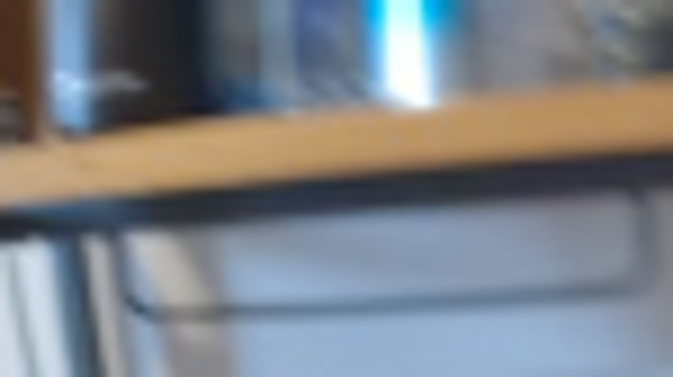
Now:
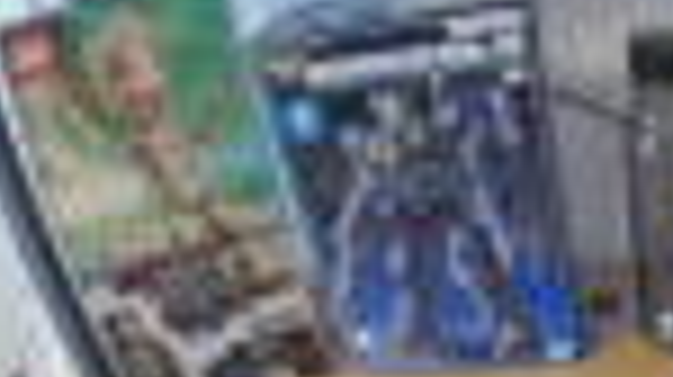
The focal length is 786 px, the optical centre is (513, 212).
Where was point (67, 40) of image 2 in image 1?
out of view
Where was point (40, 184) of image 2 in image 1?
out of view
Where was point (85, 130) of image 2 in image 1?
out of view
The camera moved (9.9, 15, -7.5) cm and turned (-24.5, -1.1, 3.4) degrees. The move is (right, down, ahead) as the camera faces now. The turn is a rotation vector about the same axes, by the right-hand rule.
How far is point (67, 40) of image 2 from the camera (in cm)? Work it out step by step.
Match in image 1: out of view, so can't triangulate
Estimated depth ≈ 51.0 cm
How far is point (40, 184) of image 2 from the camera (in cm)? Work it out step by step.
Match in image 1: out of view, so can't triangulate
Estimated depth ≈ 54.6 cm
